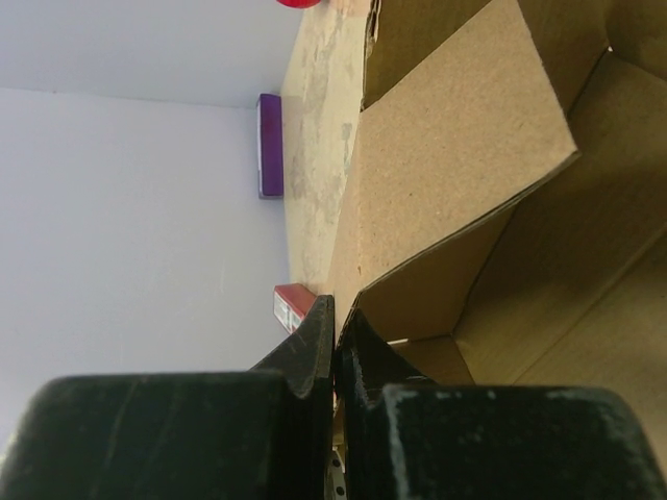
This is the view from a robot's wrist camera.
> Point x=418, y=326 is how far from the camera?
22.7 centimetres
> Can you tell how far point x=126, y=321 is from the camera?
68.0 centimetres
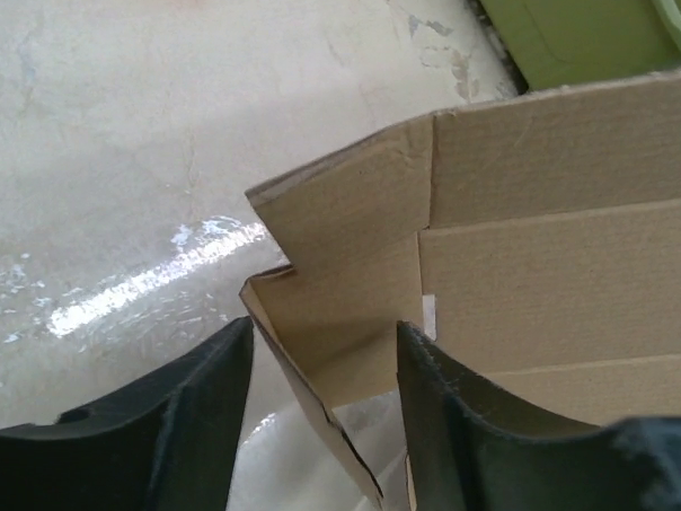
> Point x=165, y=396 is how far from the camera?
8.3 centimetres
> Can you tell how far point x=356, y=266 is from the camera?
14.0 centimetres
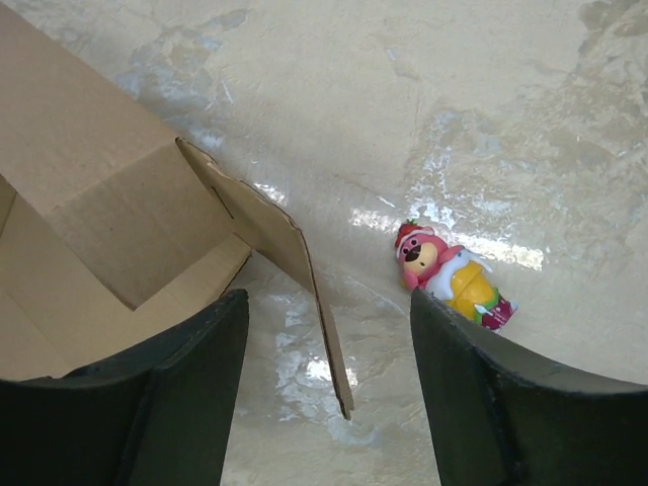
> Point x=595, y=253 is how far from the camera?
23.8 centimetres
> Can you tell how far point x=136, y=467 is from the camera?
6.7 centimetres
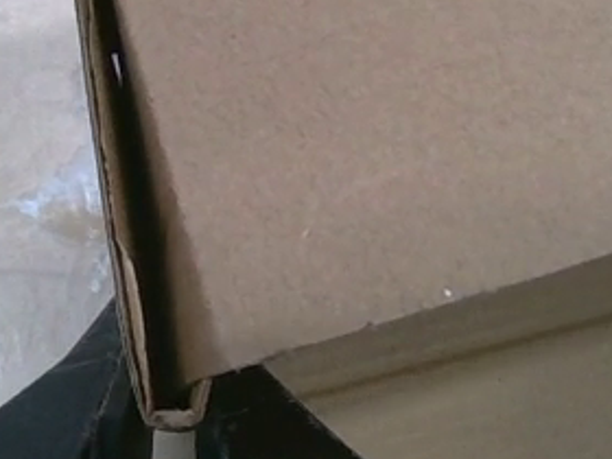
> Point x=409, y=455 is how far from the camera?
17.2 centimetres
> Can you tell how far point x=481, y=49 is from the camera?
9.5 centimetres
